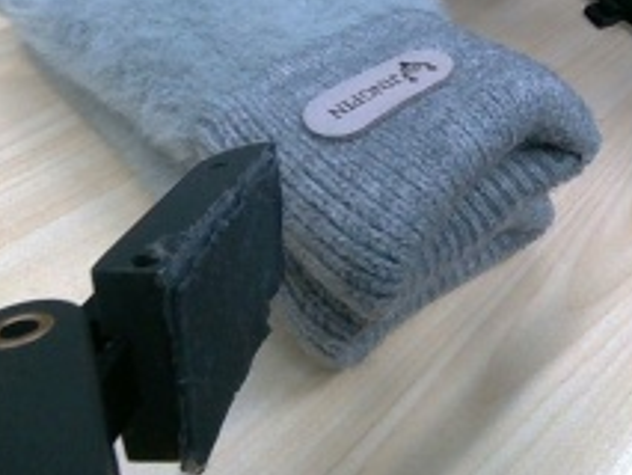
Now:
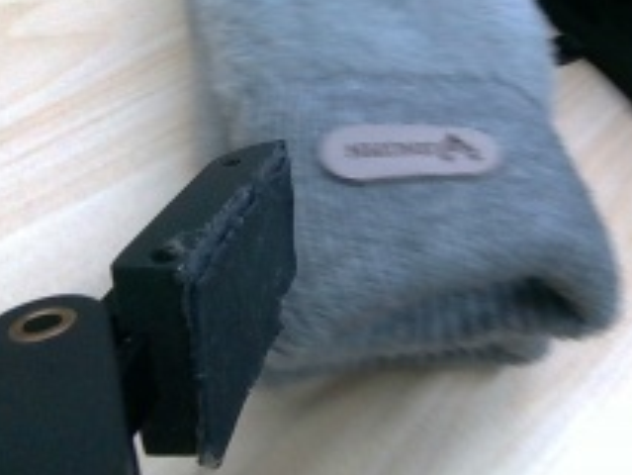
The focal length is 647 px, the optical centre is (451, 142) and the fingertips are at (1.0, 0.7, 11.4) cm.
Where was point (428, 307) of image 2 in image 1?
[469, 202]
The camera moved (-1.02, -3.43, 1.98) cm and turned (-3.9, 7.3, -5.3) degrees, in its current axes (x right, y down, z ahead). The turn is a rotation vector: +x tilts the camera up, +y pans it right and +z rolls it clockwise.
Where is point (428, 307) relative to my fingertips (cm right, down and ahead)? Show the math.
Match in image 1: (469, 202)
Lens distortion: small
Without the rotation = (469, 202) rotated by (3.9, -7.3, 5.3) degrees = (383, 156)
Disparity in y = 156 - 307 = -151 px
Pixels from centre = 156 - 142 = 14 px
Depth = (focal length · move down - pixels from centre · move ahead) / disparity = (647 · (-3.43) - 14 · 1.98) / (-151) = (-2219.21 - 27.72) / (-151) = -2246.93 / (-151) = 14.9 cm
Right of the camera = (x - centre x) · depth / focal length = (428 - 451) · 14.9 / 647 = -0.5 cm
Down from the camera = (y - centre y) · depth / focal length = (307 - 142) · 14.9 / 647 = 3.8 cm
Offset = (right, down, depth) - fingertips = (-0.5, 3.8, 14.9) - (1.0, 0.7, 11.4) = (-1.5, 3.1, 3.5) cm
Would the fingertips close on that exact spot? no
